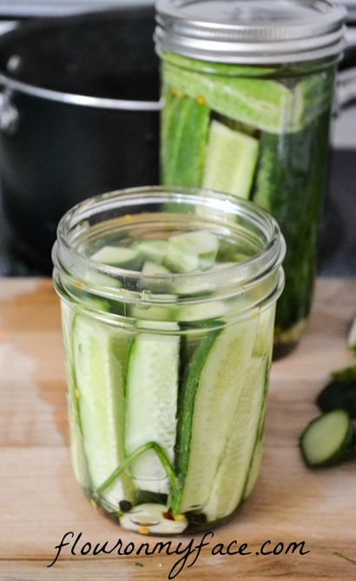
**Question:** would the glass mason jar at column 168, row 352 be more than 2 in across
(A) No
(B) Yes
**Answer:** B

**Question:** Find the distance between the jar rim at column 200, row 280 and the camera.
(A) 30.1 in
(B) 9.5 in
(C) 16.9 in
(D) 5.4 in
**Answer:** C

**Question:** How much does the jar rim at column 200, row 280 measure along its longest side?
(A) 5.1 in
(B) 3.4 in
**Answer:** B

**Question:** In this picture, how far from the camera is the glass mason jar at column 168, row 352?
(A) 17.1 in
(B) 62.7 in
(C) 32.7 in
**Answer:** A

